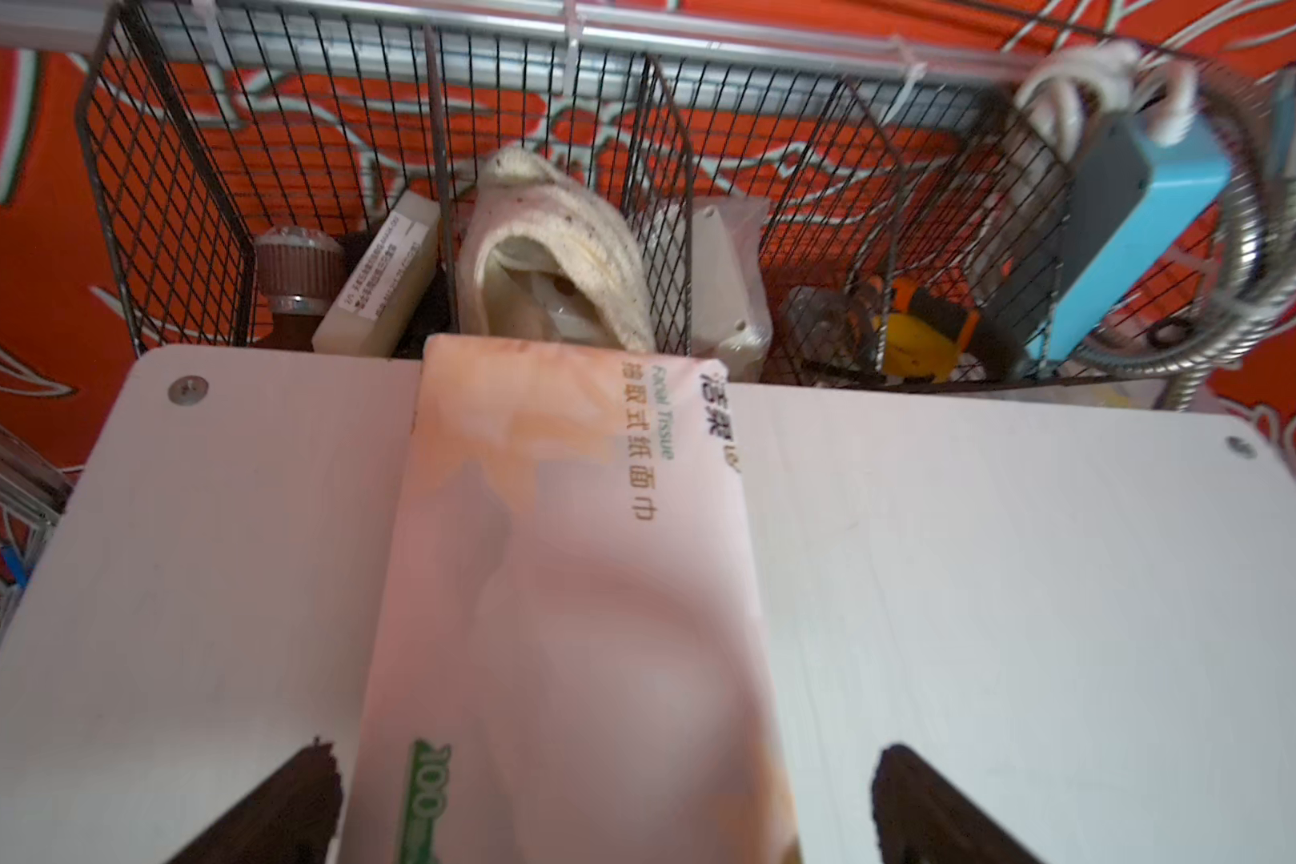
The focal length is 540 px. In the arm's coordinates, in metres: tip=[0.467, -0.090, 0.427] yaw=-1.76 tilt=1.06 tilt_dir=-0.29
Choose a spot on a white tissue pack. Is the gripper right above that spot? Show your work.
White tissue pack: pixel (571, 812)
Where the gripper would land: (592, 773)
Gap right in the picture ≈ -0.003 m
Gap up in the picture ≈ -0.006 m
Picture right, in the arm's axes = (cos(yaw), sin(yaw)) = (cos(-1.76), sin(-1.76)) = (-0.188, -0.982)
Picture up, in the arm's axes = (-sin(yaw), cos(yaw)) = (0.982, -0.188)
Move = gap right × picture right + gap up × picture up = -0.003 × (-0.188, -0.982) + (-0.006) × (0.982, -0.188) = (-0.005, 0.004) m
Goal = tip + move = (0.467, -0.090) + (-0.005, 0.004) = (0.462, -0.086) m
Distance to move = √((-0.005)² + 0.004²) = 0.006 m
Lined up (within 0.02 m)? 0.006 < 0.02, so yes
